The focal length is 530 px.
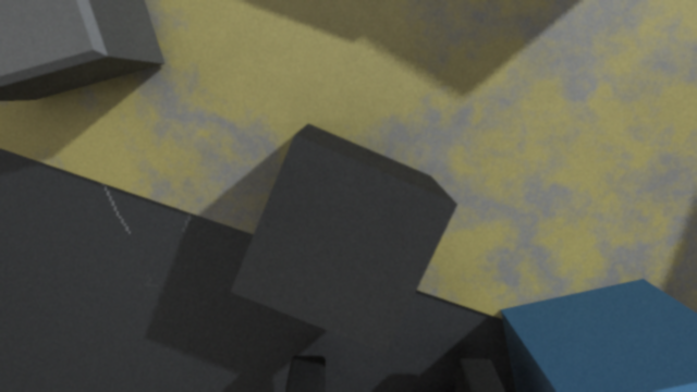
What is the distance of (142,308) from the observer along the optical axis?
0.141 metres

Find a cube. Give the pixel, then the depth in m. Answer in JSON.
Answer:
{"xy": [344, 237], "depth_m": 0.101}

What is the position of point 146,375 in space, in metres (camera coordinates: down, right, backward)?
(0.049, -0.056, -0.145)

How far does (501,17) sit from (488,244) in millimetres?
56

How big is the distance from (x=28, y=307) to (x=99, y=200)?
0.036 metres

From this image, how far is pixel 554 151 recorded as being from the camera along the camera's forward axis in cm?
13.1

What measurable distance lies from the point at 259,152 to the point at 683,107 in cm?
10.4

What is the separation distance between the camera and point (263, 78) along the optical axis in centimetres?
12.7

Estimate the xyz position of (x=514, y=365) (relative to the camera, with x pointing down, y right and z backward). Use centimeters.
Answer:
(4.4, 4.3, -13.7)

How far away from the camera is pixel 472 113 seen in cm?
12.9

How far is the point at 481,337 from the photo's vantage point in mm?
142

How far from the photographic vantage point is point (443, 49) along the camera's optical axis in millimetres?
126

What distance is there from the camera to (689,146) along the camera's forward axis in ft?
0.428

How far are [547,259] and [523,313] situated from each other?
1.5cm

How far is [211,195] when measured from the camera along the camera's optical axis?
0.437ft
